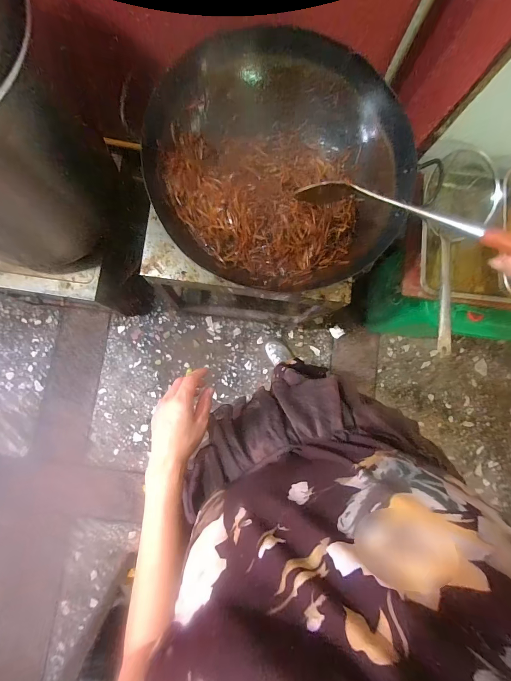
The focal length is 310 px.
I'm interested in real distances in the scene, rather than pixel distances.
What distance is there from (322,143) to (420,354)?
117.2 centimetres

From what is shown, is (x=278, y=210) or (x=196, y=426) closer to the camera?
(x=196, y=426)

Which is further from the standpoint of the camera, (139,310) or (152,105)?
(139,310)

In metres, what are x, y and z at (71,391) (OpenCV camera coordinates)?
(-0.819, 0.229, 1.362)

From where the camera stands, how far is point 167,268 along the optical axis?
2.463 feet

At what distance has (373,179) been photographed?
70.8 centimetres

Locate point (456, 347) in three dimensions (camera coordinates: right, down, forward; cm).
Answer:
(102.0, 3.5, 155.1)

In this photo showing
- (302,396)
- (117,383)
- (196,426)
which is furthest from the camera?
(117,383)

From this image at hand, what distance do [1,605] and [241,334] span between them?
61.66 inches

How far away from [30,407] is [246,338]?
99.6cm

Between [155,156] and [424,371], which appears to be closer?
[155,156]

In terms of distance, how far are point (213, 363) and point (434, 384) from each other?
110.7 centimetres

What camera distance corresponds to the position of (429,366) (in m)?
1.534

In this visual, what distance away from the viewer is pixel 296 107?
2.339 ft

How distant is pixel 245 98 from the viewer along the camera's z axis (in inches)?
26.90

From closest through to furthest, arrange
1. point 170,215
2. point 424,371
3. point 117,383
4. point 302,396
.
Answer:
point 302,396
point 170,215
point 117,383
point 424,371

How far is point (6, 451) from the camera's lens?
1397 millimetres

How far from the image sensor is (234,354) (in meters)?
1.417

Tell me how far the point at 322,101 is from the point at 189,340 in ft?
3.328

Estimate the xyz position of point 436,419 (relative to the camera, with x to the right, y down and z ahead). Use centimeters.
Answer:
(90.2, 39.3, 152.9)

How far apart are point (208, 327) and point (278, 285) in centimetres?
79.1

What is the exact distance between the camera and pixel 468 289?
2.878 ft

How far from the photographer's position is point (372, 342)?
1.498m
